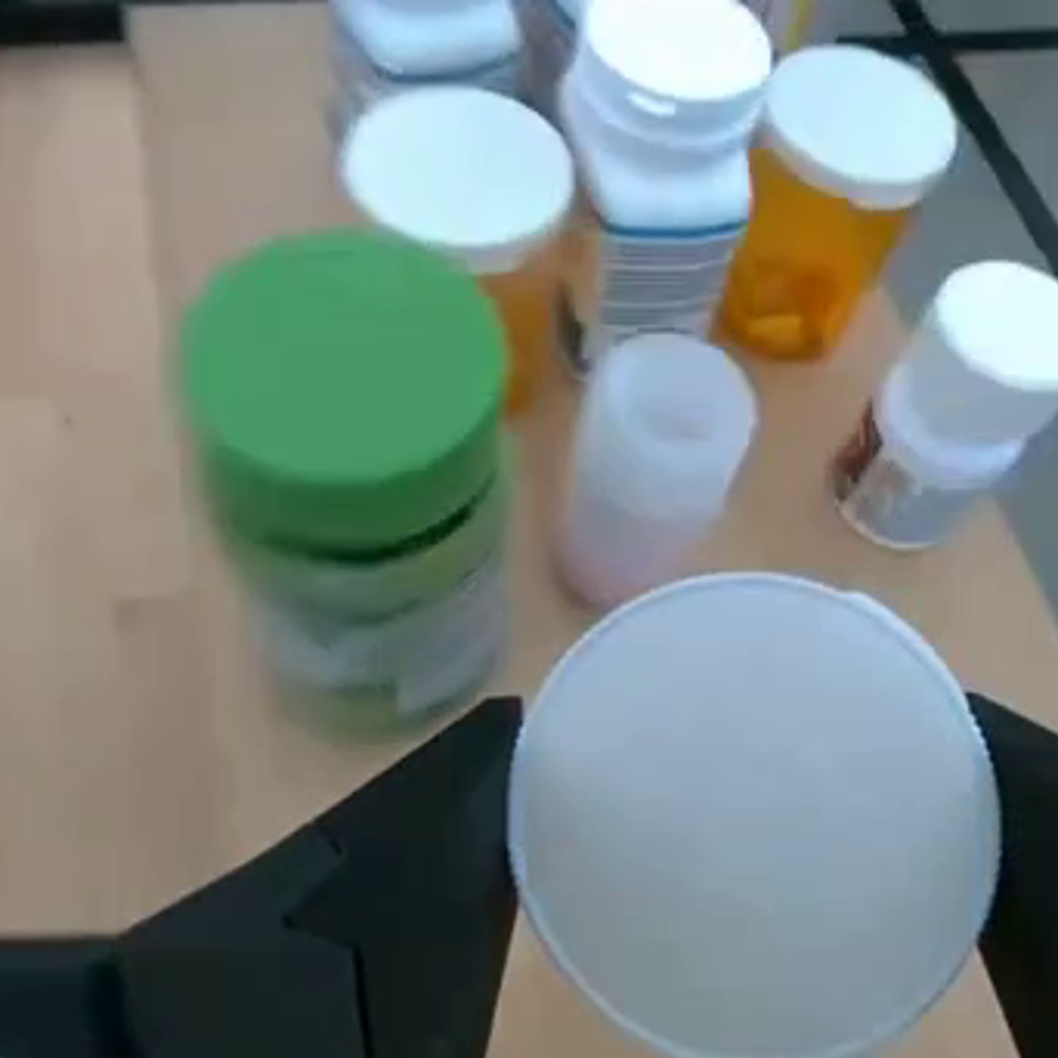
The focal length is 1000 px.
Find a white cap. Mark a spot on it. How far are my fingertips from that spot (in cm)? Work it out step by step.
Where the fingertips would meet: pixel (725, 729), depth ~ 10.9 cm
White cap: pixel (456, 159), depth ~ 20.2 cm
Ahead = object depth - fingertip depth = 20.2 - 10.9 = 9.3 cm
Right of the fingertips ~ -4.5 cm
Down from the fingertips ~ -9.9 cm
Straight-line distance = sqrt(ahead**2 + right**2 + down**2) = sqrt(9.3**2 + (-4.5)**2 + (-9.9)**2) = 14.3 cm
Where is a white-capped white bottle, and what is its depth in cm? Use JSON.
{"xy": [669, 72], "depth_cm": 19.7}
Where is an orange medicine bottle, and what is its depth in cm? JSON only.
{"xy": [855, 150], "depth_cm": 22.4}
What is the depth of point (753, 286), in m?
0.260
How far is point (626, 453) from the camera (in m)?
0.185
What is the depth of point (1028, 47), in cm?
211.1
